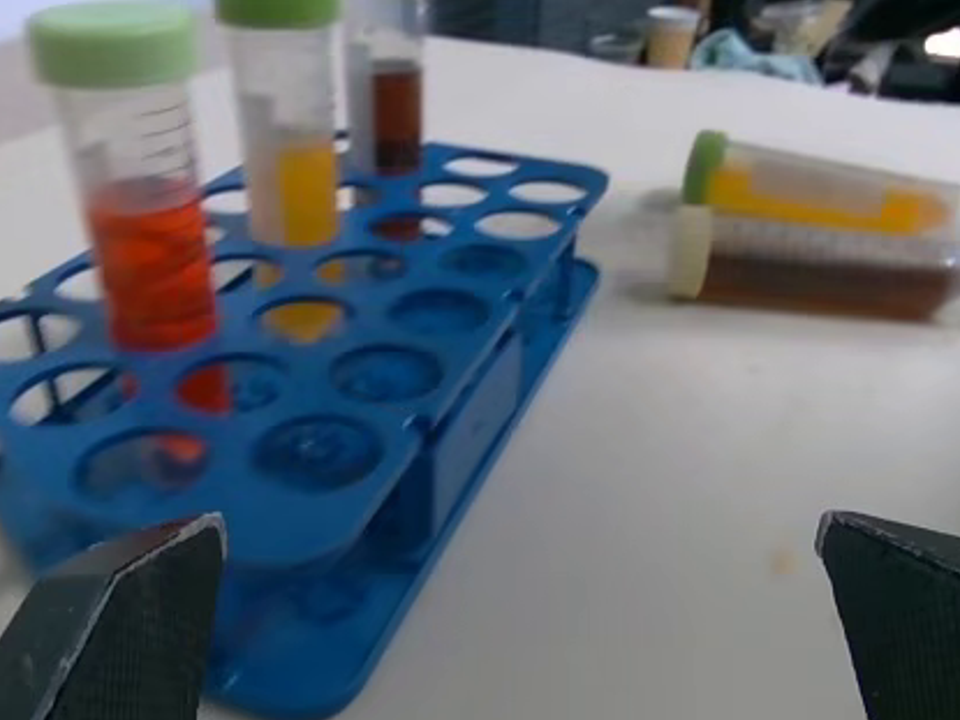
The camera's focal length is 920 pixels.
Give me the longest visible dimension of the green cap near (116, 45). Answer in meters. 0.033 metres
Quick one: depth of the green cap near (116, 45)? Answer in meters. 0.184 metres
